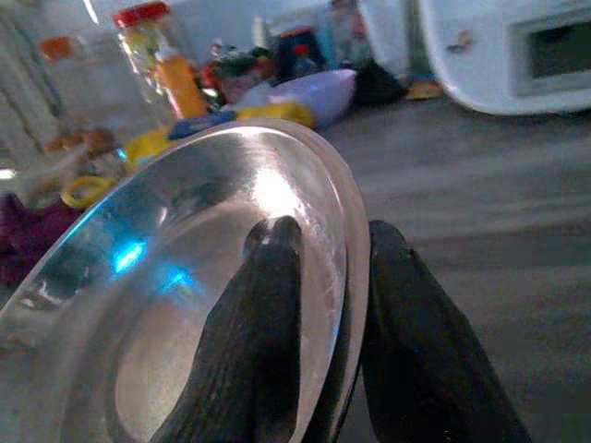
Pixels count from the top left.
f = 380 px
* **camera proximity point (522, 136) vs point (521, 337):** Point (521, 337)
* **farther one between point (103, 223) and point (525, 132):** Point (525, 132)
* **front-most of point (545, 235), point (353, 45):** Point (545, 235)
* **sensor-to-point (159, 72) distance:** 0.567 m
